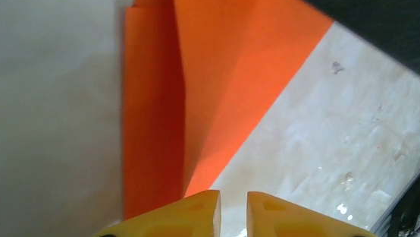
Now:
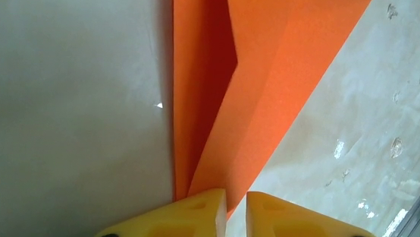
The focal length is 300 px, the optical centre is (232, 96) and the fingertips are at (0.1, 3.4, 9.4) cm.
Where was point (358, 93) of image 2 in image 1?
[303, 141]
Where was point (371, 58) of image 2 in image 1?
[315, 109]
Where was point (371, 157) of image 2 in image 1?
[320, 192]
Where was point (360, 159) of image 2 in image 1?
[308, 196]
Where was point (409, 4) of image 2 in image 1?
[355, 58]
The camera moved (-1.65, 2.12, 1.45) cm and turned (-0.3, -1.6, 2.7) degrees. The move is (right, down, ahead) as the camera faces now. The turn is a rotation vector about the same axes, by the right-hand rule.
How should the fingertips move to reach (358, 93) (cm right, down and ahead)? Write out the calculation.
Match in image 1: (303, 141)
Lens distortion: small
With the camera's turn undone = (303, 141) rotated by (0.3, 1.6, -2.7) degrees = (314, 136)
Disparity in x = 314 - 358 = -44 px
Pixels from centre = 314 - 232 = 82 px
Depth = (focal length · move right - pixels from centre · move ahead) / disparity = (300 · (-1.65) - 82 · 1.45) / (-44) = (-495 - 118.9) / (-44) = -613.9 / (-44) = 14.0 cm
Right of the camera = (x - centre x) · depth / focal length = (358 - 232) · 14.0 / 300 = 5.9 cm
Down from the camera = (y - centre y) · depth / focal length = (93 - 96) · 14.0 / 300 = -0.1 cm
Offset = (right, down, depth) - fingertips = (5.9, -0.1, 14.0) - (0.1, 3.4, 9.4) = (5.8, -3.5, 4.6) cm
Would the fingertips close on that exact spot? no
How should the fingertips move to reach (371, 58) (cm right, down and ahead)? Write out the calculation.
Match in image 1: (315, 109)
Lens distortion: small
With the camera's turn undone = (315, 109) rotated by (0.3, 1.6, -2.7) degrees = (325, 103)
Disparity in x = 325 - 371 = -46 px
Pixels from centre = 325 - 232 = 93 px
Depth = (focal length · move right - pixels from centre · move ahead) / disparity = (300 · (-1.65) - 93 · 1.45) / (-46) = (-495 - 134.85) / (-46) = -629.85 / (-46) = 13.7 cm
Right of the camera = (x - centre x) · depth / focal length = (371 - 232) · 13.7 / 300 = 6.3 cm
Down from the camera = (y - centre y) · depth / focal length = (58 - 96) · 13.7 / 300 = -1.7 cm
Offset = (right, down, depth) - fingertips = (6.3, -1.7, 13.7) - (0.1, 3.4, 9.4) = (6.2, -5.1, 4.3) cm
Would the fingertips close on that exact spot? no
